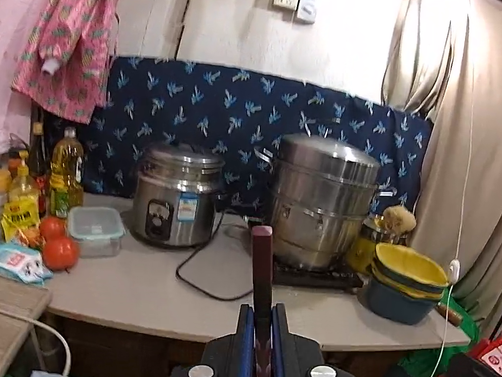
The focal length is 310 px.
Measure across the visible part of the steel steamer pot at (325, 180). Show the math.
True span ~ 28.1 cm
Edges: (270, 208), (378, 189)
Span in pixels = sqrt((378 - 270)**2 + (208 - 189)**2) = 110 px
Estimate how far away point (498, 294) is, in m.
1.039
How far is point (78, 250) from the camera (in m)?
0.635
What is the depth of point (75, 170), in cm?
76.7
